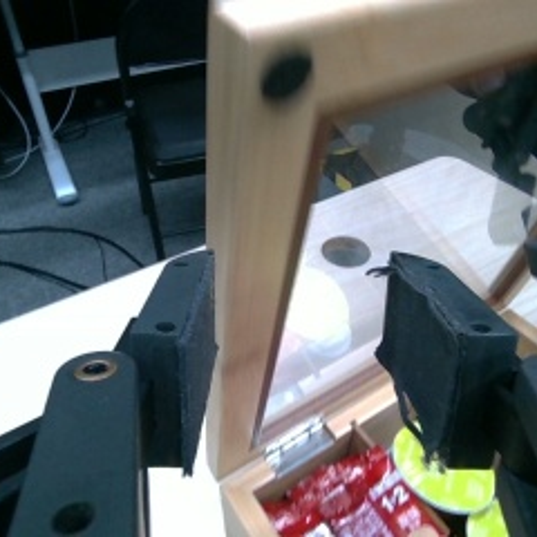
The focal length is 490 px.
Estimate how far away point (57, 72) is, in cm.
177.4
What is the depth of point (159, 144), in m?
1.121
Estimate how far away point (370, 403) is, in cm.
27.9
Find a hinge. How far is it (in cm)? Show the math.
Pixel: (305, 441)
Opposite edges: (270, 462), (326, 429)
Apparent span = √((326 − 270)² + (462 − 429)²) = 65 px
Physical span ≈ 3.6 cm
Distance from the camera = focal length × physical span ÷ apparent span = 490 × 3.6 ÷ 65 = 27.1 cm
